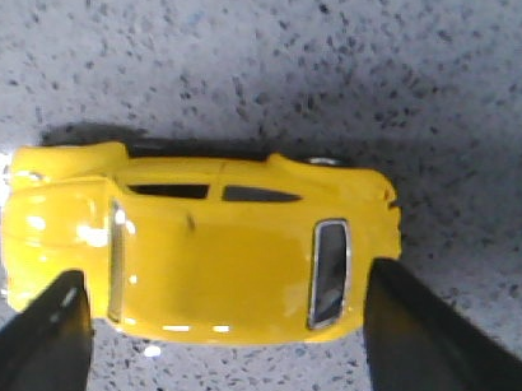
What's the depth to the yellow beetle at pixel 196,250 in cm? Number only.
13.9
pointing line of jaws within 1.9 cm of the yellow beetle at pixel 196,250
yep
